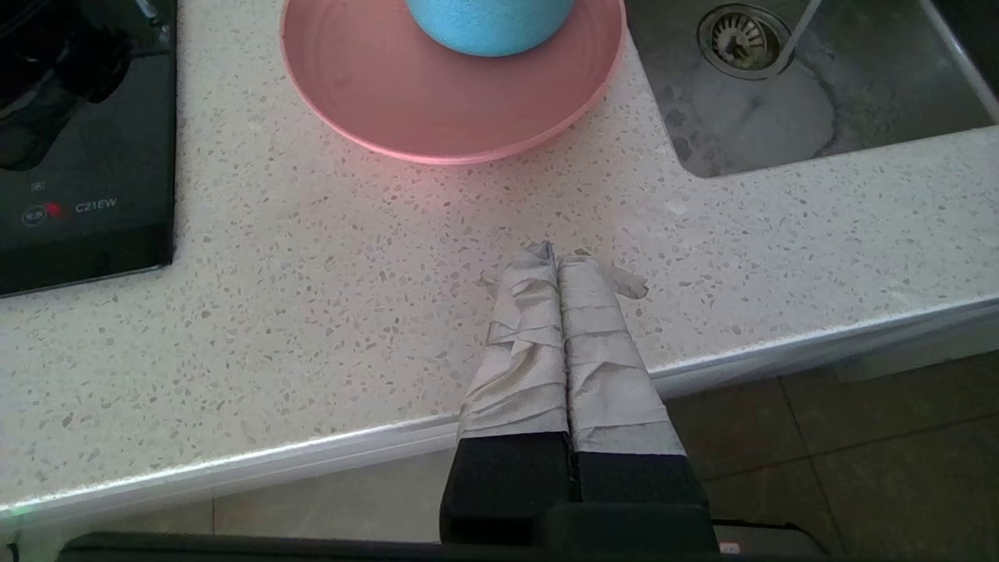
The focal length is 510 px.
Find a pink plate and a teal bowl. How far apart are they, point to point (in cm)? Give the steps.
Pink plate: at (439, 106), depth ≈ 29.2 cm
Teal bowl: at (487, 28), depth ≈ 27.8 cm
Gap across the image ≈ 4.8 cm
Depth gap = 29.2 - 27.8 = 1.4 cm
Straight-line distance = √(gap across the image² + depth gap²) = √(4.8² + 1.4²) = 5.0 cm
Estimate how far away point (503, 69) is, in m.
0.30
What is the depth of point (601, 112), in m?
0.30
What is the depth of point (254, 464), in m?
0.24
